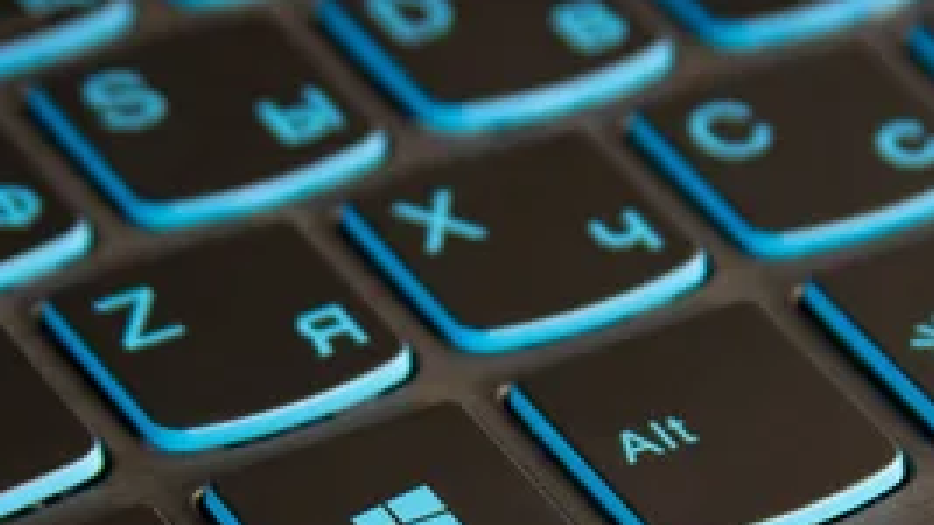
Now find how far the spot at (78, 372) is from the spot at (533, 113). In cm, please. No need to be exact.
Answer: 3 cm.
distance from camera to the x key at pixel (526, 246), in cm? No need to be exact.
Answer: 22 cm.
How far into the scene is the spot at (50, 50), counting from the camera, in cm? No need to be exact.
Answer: 23 cm.
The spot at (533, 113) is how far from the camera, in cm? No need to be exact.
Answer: 23 cm.
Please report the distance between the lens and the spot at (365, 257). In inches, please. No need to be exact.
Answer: 9 in.
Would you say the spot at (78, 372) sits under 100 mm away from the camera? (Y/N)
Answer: N.
